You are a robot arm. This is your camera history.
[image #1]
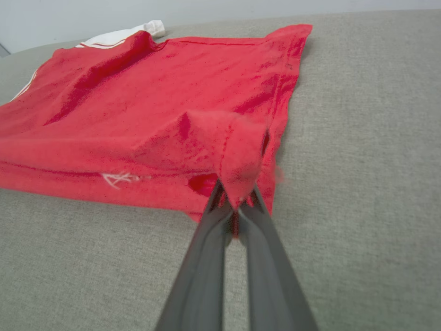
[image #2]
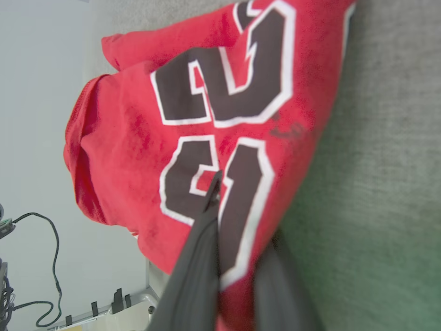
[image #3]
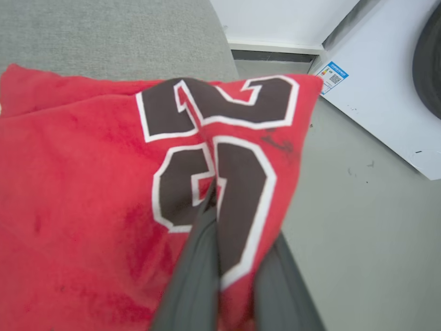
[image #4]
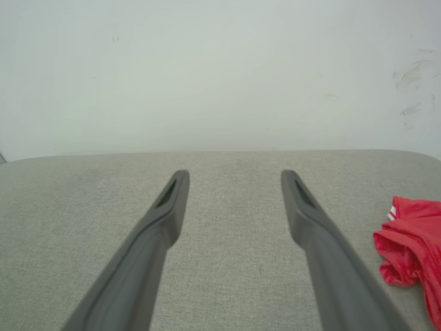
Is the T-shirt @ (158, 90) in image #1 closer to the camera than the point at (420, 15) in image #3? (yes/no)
Yes.
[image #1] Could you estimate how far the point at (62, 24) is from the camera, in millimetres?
670 mm.
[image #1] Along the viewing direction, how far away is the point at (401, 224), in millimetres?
142 mm.
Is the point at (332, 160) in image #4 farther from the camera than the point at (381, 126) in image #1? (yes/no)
Yes.
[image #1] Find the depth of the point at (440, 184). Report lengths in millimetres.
148 mm.
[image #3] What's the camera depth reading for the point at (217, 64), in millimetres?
257 mm.
